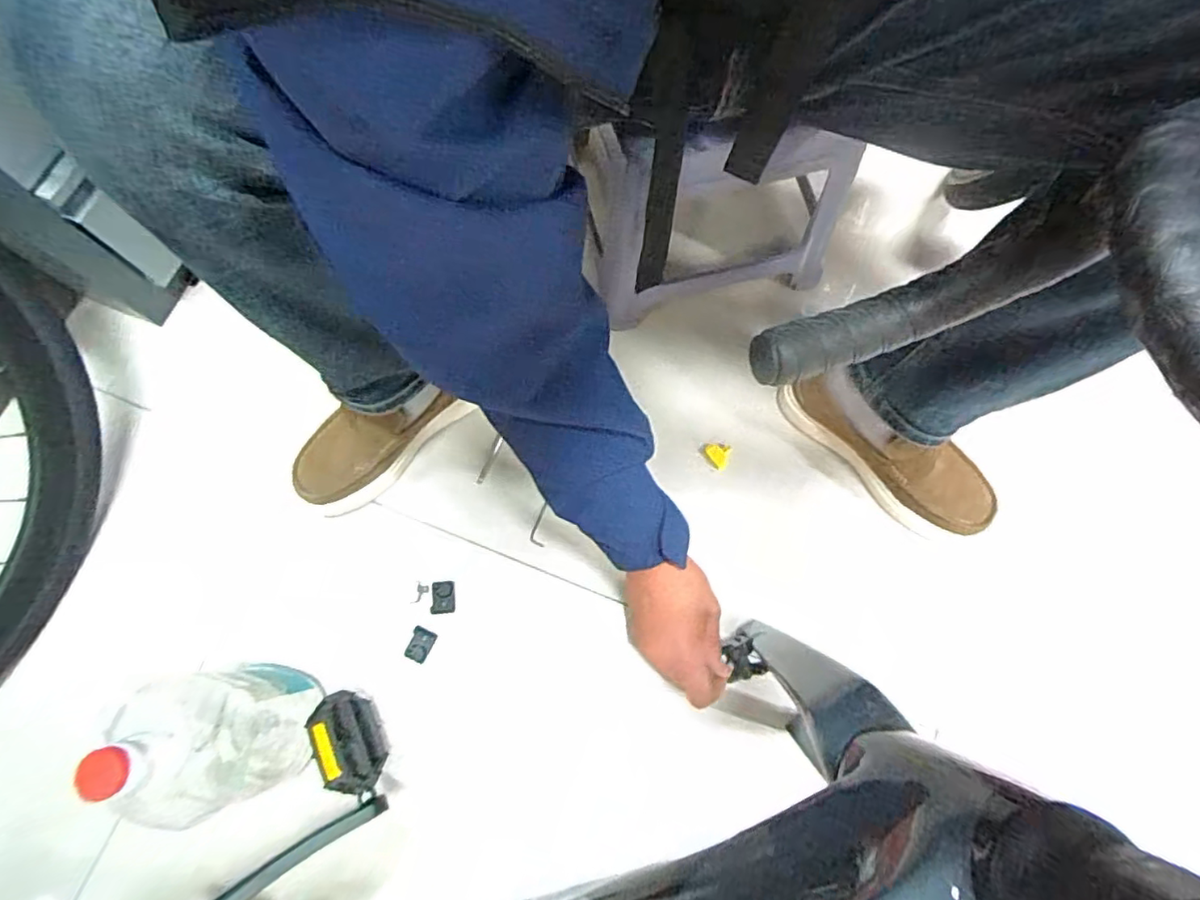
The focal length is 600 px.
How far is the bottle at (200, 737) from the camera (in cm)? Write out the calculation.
Endpoints: (79, 798), (320, 682)
Physical size ≈ 24.2 cm
Size in the image = sqrt((320 - 79)^2 + (798 - 682)^2) = 267 px
Distance = focal length * physical size / size in the image = 600 * 24.2 / 267 = 54.4 cm
